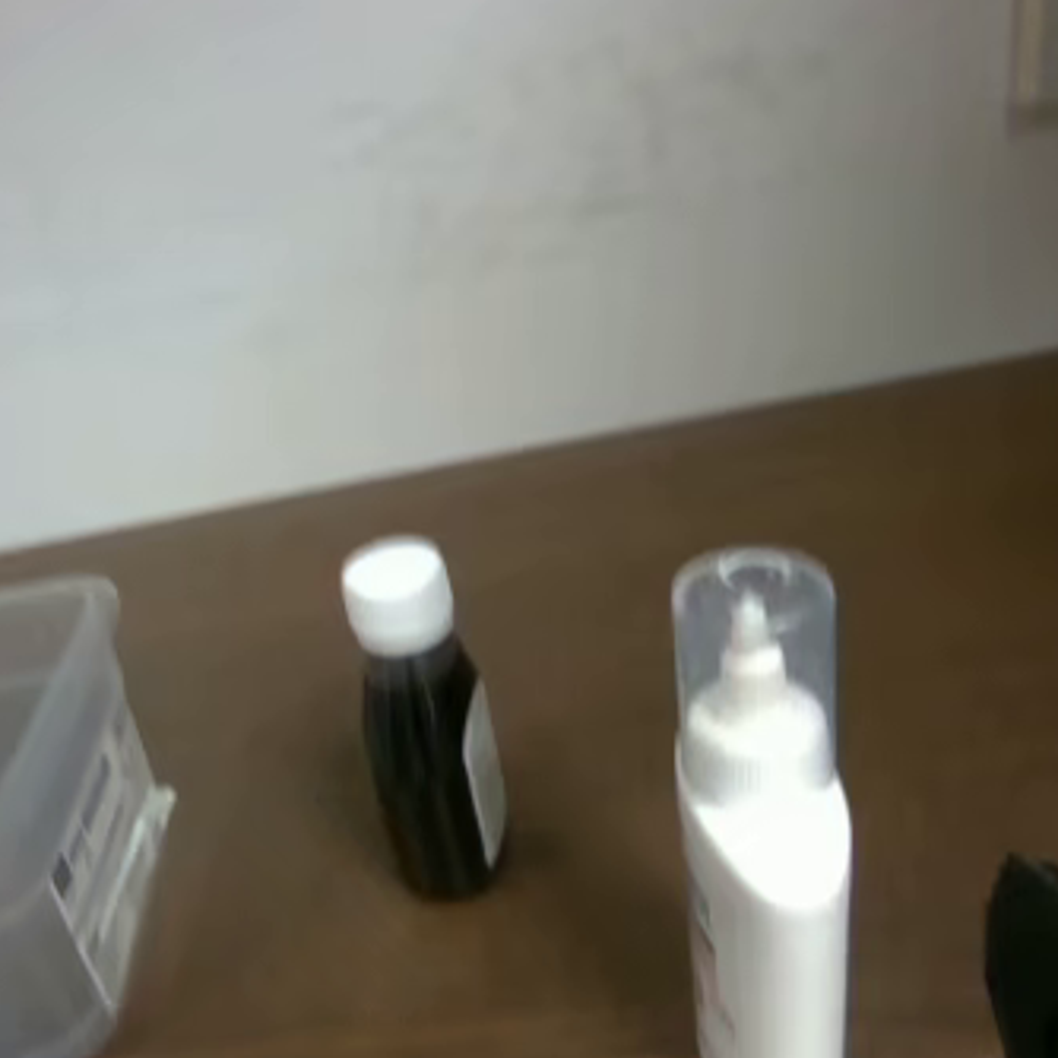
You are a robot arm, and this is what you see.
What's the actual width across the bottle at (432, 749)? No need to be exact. 39 mm.
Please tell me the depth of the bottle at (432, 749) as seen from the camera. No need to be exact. 300 mm.
